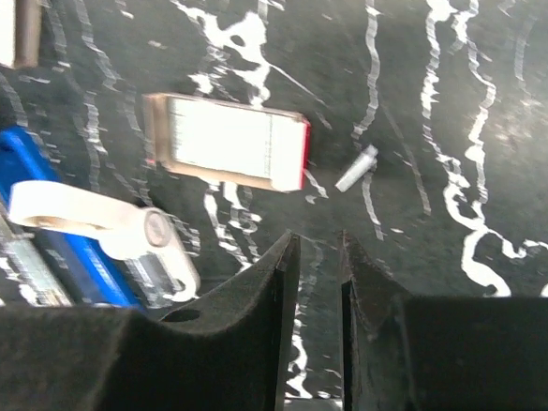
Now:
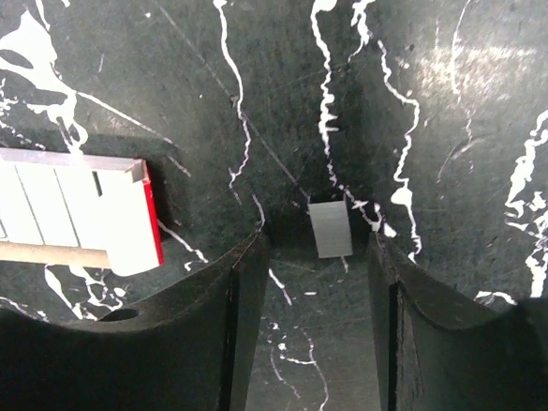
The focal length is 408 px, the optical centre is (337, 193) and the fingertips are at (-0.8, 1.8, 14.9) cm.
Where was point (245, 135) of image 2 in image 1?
[374, 101]
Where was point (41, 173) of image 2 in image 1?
[234, 113]
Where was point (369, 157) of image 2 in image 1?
[456, 122]
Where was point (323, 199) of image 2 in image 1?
[419, 152]
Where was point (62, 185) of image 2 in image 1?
[245, 124]
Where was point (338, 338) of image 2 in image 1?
[411, 273]
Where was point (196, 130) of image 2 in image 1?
[340, 95]
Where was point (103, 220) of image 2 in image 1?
[268, 151]
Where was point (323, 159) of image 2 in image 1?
[424, 121]
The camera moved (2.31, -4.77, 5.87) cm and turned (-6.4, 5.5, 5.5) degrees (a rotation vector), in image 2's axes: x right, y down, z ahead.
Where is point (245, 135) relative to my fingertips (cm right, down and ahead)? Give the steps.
Match in image 1: (374, 101)
Lens distortion: small
Without the rotation = (374, 101) rotated by (6.4, -5.5, -5.5) degrees = (324, 51)
Shift in y = 51 − 135 = -84 px
Pixels from centre = 51 − 193 = -142 px
Depth = (focal length × move down − pixels from centre × move ahead) / shift = (408 × (-4.77) − (-142) × 5.87) / (-84) = (-1946.16 − (-833.54)) / (-84) = -1112.62 / (-84) = 13.2 cm
Right of the camera = (x − centre x) × depth / focal length = (245 − 337) × 13.2 / 408 = -3.0 cm
Down from the camera = (y − centre y) × depth / focal length = (135 − 193) × 13.2 / 408 = -1.9 cm
Offset = (right, down, depth) − fingertips = (-3.0, -1.9, 13.2) − (-0.8, 1.8, 14.9) = (-2.2, -3.7, -1.7) cm
If I closed now, would that point be between the fingertips? no
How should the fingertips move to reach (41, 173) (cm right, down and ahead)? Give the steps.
Match in image 1: (234, 113)
Lens distortion: small
Without the rotation = (234, 113) rotated by (6.4, -5.5, -5.5) degrees = (178, 74)
Shift in x = 178 − 41 = 137 px
Pixels from centre = 178 − 337 = -159 px
Depth = (focal length × move right − pixels from centre × move ahead) / shift = (408 × 2.31 − (-159) × 5.87) / 137 = (942.48 − (-933.33)) / 137 = 1875.81 / 137 = 13.7 cm
Right of the camera ≈ -10.1 cm
Down from the camera ≈ -0.7 cm
Offset = (right, down, depth) − fingertips = (-10.1, -0.7, 13.7) − (-0.8, 1.8, 14.9) = (-9.3, -2.5, -1.2) cm
If I closed now, would that point be between the fingertips? no
